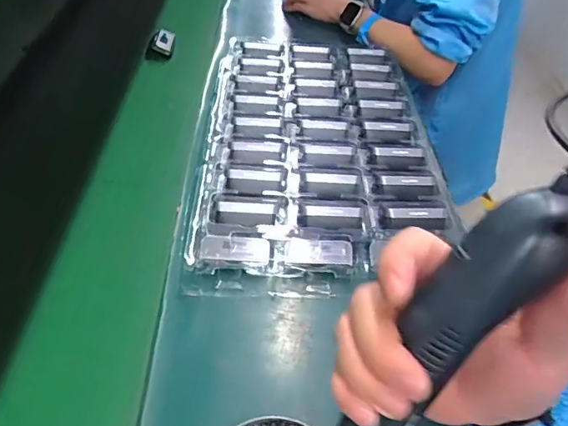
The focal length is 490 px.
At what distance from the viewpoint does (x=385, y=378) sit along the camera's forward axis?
0.730 ft

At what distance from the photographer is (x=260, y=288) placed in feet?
1.715

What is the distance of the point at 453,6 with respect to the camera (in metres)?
0.804

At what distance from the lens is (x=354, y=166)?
2.037ft

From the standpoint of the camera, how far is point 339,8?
101.6 centimetres

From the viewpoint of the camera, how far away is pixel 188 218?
0.590 m

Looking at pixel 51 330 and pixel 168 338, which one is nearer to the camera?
pixel 168 338

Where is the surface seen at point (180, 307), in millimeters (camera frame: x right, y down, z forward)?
(-108, 99, 506)

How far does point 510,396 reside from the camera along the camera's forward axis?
0.248 meters

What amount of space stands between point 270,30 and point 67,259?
712mm

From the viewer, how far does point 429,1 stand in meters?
0.824

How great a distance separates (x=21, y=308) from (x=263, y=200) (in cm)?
33.1

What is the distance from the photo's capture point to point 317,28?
1.040 meters

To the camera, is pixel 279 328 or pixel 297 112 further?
pixel 297 112

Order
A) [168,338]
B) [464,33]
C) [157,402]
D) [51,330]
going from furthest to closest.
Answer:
[464,33] → [51,330] → [168,338] → [157,402]

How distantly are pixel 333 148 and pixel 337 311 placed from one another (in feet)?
0.740

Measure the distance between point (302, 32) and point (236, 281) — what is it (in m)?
0.710

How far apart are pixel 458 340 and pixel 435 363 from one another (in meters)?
0.016

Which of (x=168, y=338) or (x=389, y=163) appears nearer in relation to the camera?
(x=168, y=338)

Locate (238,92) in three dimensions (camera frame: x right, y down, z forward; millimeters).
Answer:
(-70, -182, 744)

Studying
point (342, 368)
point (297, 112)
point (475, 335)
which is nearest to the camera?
point (475, 335)

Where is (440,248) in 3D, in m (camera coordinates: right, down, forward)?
(0.075, 0.017, 0.231)

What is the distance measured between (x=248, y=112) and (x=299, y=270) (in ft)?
0.933
